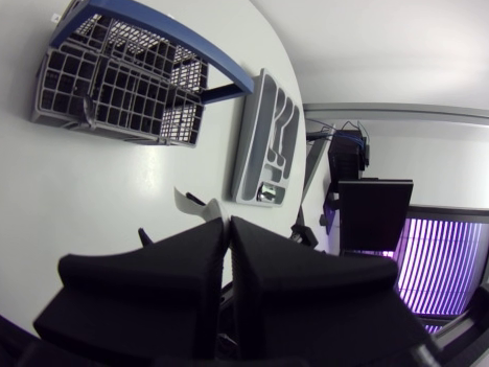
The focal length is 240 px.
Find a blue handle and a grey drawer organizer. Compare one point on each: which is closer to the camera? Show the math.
Blue handle: at (107, 4), depth ≈ 12.1 cm
Grey drawer organizer: at (272, 112), depth ≈ 65.2 cm
Compare the depths: 12.1 < 65.2
Closer: blue handle
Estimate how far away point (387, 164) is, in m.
1.863
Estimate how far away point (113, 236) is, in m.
0.344
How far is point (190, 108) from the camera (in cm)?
32.0
